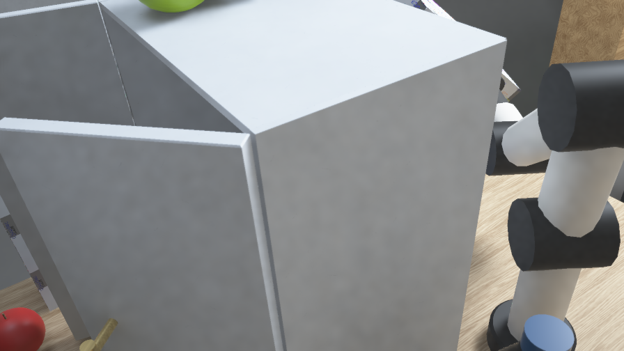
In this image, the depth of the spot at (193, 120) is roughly 629 mm.
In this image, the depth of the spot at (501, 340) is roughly 653 mm.
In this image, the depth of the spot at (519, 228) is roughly 575 mm.
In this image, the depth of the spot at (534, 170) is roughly 755 mm.
